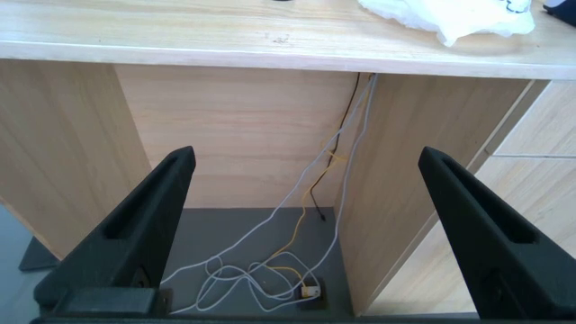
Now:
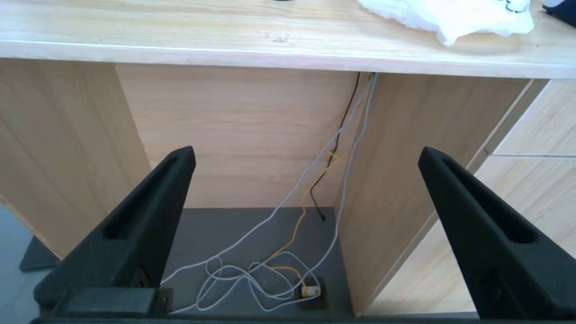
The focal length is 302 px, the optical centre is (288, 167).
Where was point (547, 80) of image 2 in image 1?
[548, 81]
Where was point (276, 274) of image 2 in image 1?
[276, 274]
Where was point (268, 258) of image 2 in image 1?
[268, 259]
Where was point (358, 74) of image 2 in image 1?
[358, 74]
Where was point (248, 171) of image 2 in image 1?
[248, 171]
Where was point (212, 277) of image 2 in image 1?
[212, 277]
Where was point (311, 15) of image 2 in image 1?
[311, 16]
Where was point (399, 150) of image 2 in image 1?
[399, 151]
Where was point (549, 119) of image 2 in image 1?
[550, 119]
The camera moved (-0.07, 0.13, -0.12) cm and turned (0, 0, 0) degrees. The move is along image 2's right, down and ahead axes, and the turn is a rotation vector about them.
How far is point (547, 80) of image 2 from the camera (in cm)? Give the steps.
In image 1: (548, 81)
Lens distortion: small
With the camera's turn undone = (548, 81) rotated by (0, 0, 0) degrees = (548, 81)
Parallax in x = 548 - 547 = 1 px, too small to triangulate
Depth by eye ≈ 37.0 cm
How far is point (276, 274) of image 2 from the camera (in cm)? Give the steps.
In image 1: (276, 274)
Lens distortion: small
With the camera's turn undone = (276, 274) rotated by (0, 0, 0) degrees = (276, 274)
Parallax in x = 276 - 276 = 0 px, too small to triangulate
Depth by eye ≈ 113.7 cm
